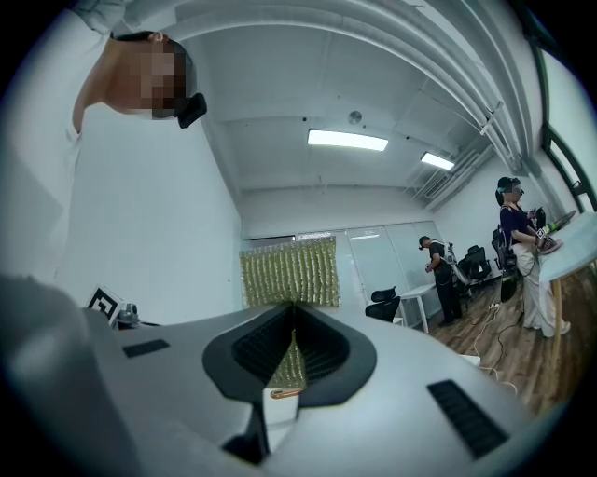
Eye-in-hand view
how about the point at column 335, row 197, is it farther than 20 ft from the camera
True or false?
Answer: False
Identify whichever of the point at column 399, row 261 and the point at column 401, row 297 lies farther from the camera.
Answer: The point at column 399, row 261
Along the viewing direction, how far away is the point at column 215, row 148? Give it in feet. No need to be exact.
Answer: 6 ft
